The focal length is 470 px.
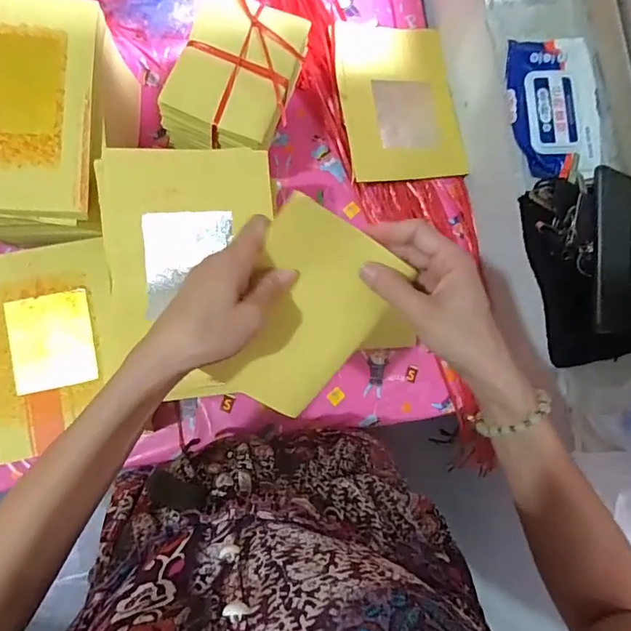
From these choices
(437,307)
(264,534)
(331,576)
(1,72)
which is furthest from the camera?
(1,72)

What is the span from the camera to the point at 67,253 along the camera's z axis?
21.36 inches

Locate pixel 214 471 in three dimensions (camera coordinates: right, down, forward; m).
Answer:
(-0.094, 0.145, 0.439)

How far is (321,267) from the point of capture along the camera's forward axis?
35.9 centimetres

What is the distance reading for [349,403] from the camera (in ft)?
2.07

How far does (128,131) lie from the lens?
601 mm

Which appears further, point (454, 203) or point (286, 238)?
point (454, 203)

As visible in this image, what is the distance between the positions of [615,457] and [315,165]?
0.51 m

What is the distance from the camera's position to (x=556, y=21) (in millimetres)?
565

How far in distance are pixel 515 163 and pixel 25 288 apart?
1.919ft

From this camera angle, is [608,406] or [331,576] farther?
[608,406]

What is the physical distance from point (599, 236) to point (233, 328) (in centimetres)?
39.2

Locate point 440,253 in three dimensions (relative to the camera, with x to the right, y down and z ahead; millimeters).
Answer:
(91, -45, 342)

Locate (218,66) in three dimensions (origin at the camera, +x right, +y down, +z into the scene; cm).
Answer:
(-10.6, -27.2, 51.5)

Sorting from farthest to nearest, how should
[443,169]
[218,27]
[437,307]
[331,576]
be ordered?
[443,169] > [218,27] > [437,307] > [331,576]

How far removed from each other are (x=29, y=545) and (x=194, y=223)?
0.30 meters

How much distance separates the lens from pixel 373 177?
0.64 m

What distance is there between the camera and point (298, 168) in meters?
0.66

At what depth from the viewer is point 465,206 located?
0.67 m

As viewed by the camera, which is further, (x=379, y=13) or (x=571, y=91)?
(x=379, y=13)

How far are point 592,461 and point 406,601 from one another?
0.39m

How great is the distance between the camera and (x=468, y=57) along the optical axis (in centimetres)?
63.2

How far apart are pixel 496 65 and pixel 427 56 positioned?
6.03 inches
